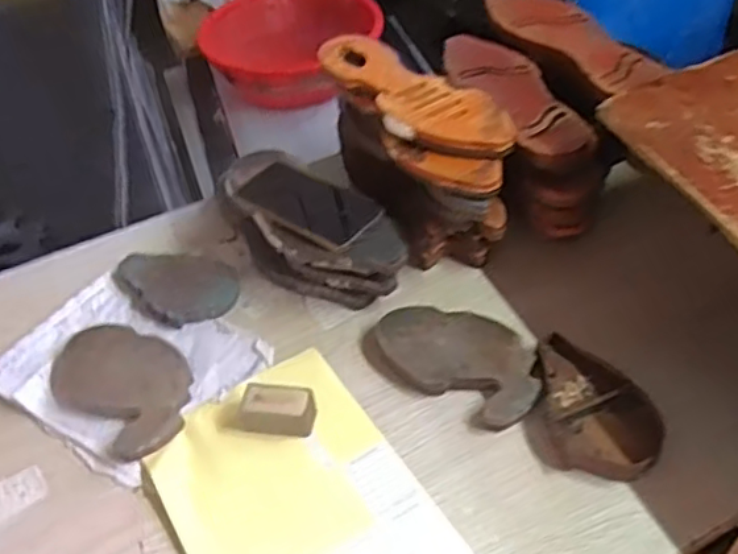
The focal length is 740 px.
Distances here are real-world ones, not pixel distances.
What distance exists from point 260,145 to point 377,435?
1007mm

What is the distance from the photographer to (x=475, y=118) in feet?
2.583

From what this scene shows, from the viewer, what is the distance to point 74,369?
789mm

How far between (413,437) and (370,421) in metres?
0.045

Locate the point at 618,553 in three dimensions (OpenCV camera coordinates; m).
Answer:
(0.212, 0.234, 0.612)

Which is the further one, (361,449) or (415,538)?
(361,449)

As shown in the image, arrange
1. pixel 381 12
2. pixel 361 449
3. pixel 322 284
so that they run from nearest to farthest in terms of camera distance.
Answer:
pixel 361 449 → pixel 322 284 → pixel 381 12

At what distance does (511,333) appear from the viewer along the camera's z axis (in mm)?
765

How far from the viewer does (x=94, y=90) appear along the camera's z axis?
5.423 ft

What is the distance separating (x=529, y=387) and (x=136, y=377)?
39.5cm

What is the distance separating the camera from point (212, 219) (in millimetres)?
968

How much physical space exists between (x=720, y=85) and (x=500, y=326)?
0.335 m

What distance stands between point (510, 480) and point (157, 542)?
0.322m

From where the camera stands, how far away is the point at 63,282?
911mm

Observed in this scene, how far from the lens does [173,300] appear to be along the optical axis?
847 mm

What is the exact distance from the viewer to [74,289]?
90.8cm

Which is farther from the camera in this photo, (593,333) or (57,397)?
(593,333)

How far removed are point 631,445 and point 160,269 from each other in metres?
0.556

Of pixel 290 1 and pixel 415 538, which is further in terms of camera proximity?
pixel 290 1

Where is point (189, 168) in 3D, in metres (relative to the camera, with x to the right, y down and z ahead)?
(-0.369, -0.224, 1.540)

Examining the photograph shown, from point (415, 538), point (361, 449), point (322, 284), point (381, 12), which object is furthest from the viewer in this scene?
point (381, 12)

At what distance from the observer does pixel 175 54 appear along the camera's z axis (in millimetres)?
1901

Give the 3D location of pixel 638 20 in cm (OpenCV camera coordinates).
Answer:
(64.9, -61.7, 173.3)
